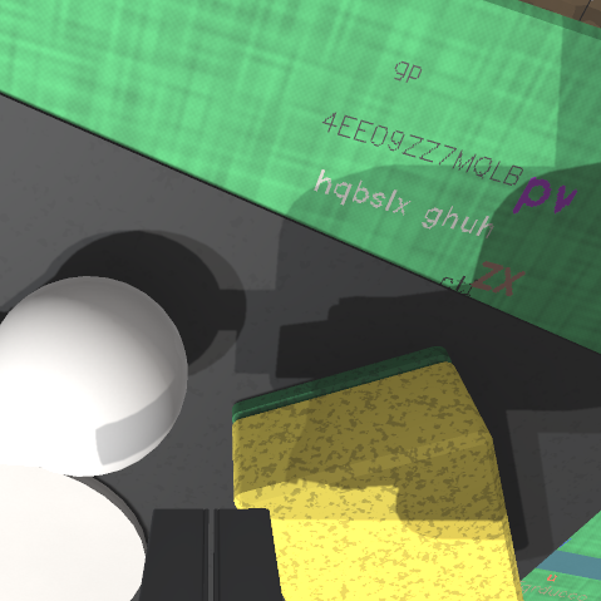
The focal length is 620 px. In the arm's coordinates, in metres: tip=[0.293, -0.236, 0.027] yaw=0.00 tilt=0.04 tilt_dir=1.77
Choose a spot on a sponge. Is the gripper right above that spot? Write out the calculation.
Sponge: pixel (378, 486)
Going straight down, the gripper lands at: (213, 367)
Gap right in the image ≈ 0.038 m
Gap up in the image ≈ -0.007 m
Image right, in the arm's axes = (cos(yaw), sin(yaw)) = (cos(0.00), sin(0.00)) = (1.000, 0.000)
Image up, in the arm's axes = (-sin(yaw), cos(yaw)) = (0.000, 1.000)
Move = gap right × image right + gap up × image up = 0.038 × (1.000, 0.000) + (-0.007) × (0.000, 1.000) = (0.038, -0.007) m
Goal = tip + move = (0.293, -0.236) + (0.038, -0.007) = (0.331, -0.243) m
Distance to move = √(0.038² + (-0.007)²) = 0.039 m
Lined up (within 0.02 m)? 0.039 ≥ 0.02, so no
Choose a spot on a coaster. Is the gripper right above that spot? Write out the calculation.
Coaster: pixel (6, 537)
Going straight down, the gripper lands at: (213, 367)
Gap right in the image ≈ -0.065 m
Gap up in the image ≈ -0.066 m
Image right, in the arm's axes = (cos(yaw), sin(yaw)) = (cos(0.00), sin(0.00)) = (1.000, 0.000)
Image up, in the arm's axes = (-sin(yaw), cos(yaw)) = (0.000, 1.000)
Move = gap right × image right + gap up × image up = -0.065 × (1.000, 0.000) + (-0.066) × (0.000, 1.000) = (-0.065, -0.066) m
Goal = tip + move = (0.293, -0.236) + (-0.065, -0.066) = (0.228, -0.302) m
Distance to move = √((-0.065)² + (-0.066)²) = 0.093 m
Lined up (within 0.02 m)? 0.093 ≥ 0.02, so no
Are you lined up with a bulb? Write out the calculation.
Bulb: pixel (34, 392)
Going straight down, the gripper lands at: (213, 367)
Gap right in the image ≈ -0.034 m
Gap up in the image ≈ 0.025 m (measured in the arm's xy plane; from this camera angle, the point appears below the landing spot)
Image right, in the arm's axes = (cos(yaw), sin(yaw)) = (cos(0.00), sin(0.00)) = (1.000, 0.000)
Image up, in the arm's axes = (-sin(yaw), cos(yaw)) = (0.000, 1.000)
Move = gap right × image right + gap up × image up = -0.034 × (1.000, 0.000) + 0.025 × (0.000, 1.000) = (-0.034, 0.025) m
Goal = tip + move = (0.293, -0.236) + (-0.034, 0.025) = (0.259, -0.211) m
Distance to move = √((-0.034)² + 0.025²) = 0.042 m
Lined up (within 0.02 m)? 0.042 ≥ 0.02, so no
